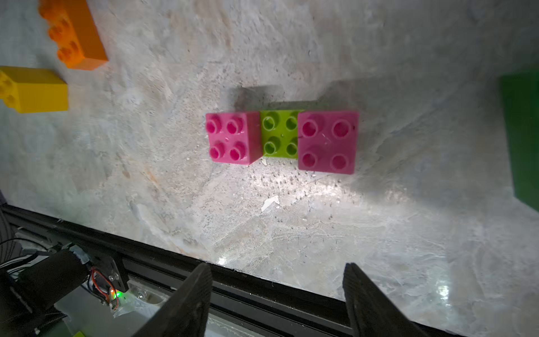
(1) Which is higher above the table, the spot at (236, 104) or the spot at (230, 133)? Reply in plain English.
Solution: It's the spot at (230, 133).
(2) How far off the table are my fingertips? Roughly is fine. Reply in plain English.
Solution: The tips are 0.07 meters up.
